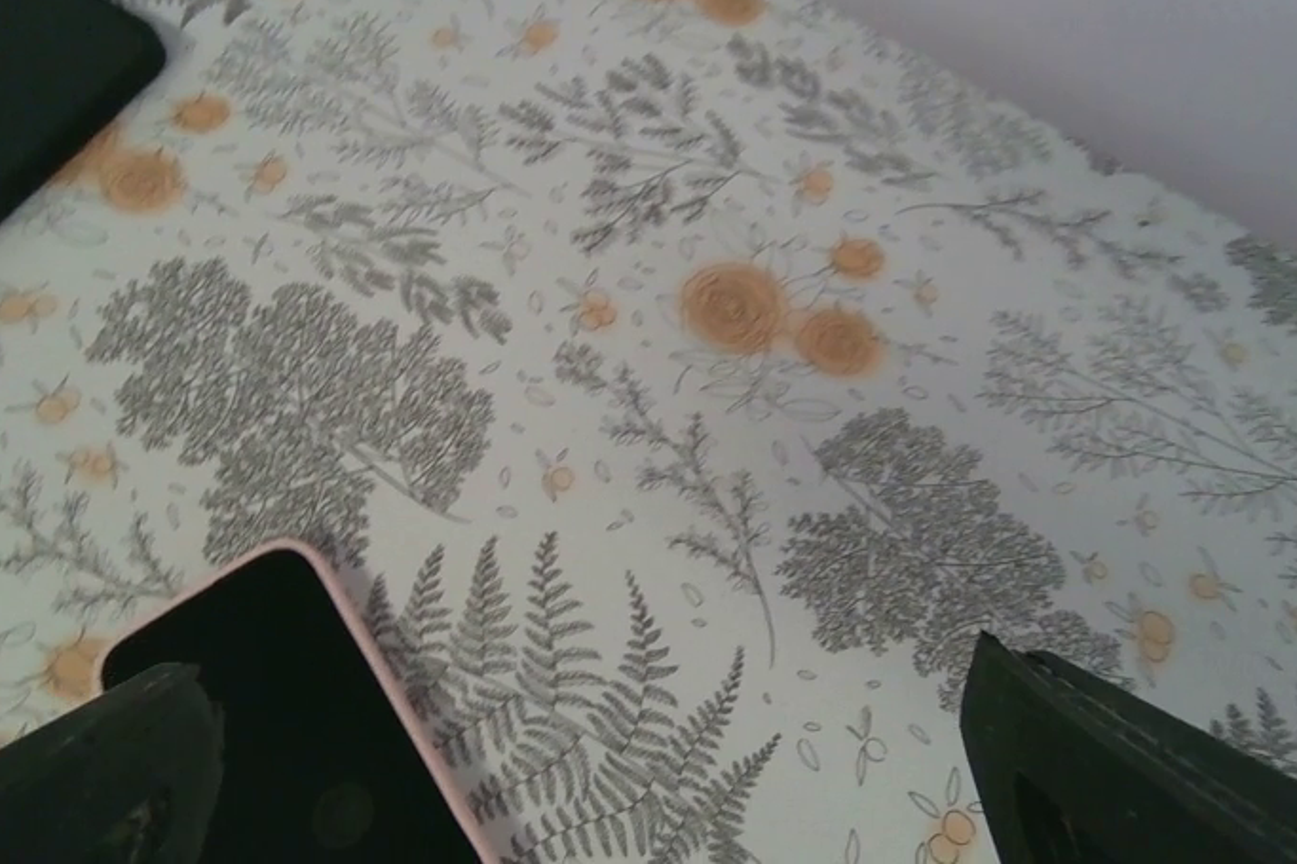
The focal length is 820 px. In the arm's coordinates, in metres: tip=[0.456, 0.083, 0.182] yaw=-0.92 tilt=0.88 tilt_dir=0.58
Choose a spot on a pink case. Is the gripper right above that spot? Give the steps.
Pink case: at (281, 542)
Going straight down, the gripper lands at: (569, 758)
Error right in the image ≈ -0.093 m
Error up in the image ≈ 0.063 m
Image right, in the arm's axes = (cos(yaw), sin(yaw)) = (cos(-0.92), sin(-0.92)) = (0.606, -0.796)
Image up, in the arm's axes = (-sin(yaw), cos(yaw)) = (0.796, 0.606)
Move = error right × image right + error up × image up = -0.093 × (0.606, -0.796) + 0.063 × (0.796, 0.606) = (-0.006, 0.112) m
Target = tip + move = (0.456, 0.083) + (-0.006, 0.112) = (0.450, 0.195) m
Length of the move = √((-0.006)² + 0.112²) = 0.112 m
Lined up (within 0.02 m)? 0.112 ≥ 0.02, so no
